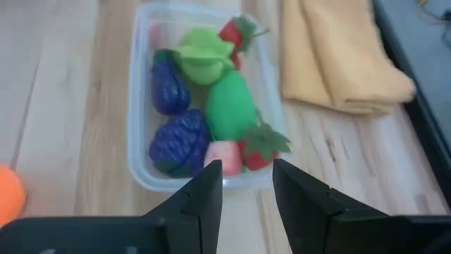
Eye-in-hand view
Operator: Along the camera's left-right direction, which way would the orange fruit seen at (13, 195) have to move to get closer to the produce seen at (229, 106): right or left?
Robot: right
Operator: Is the statement 'the orange fruit seen at (13, 195) is to the left of the gripper, as the camera sees it' false or true?
Robot: true
Operator: Using top-left origin pixel coordinates, which of the orange fruit seen at (13, 195) or the produce has the minimum vertical coordinate?
Robot: the produce
Operator: Going from the top of the image toward the bottom, which do you get to later: the produce or the orange fruit seen at (13, 195)?
Robot: the orange fruit
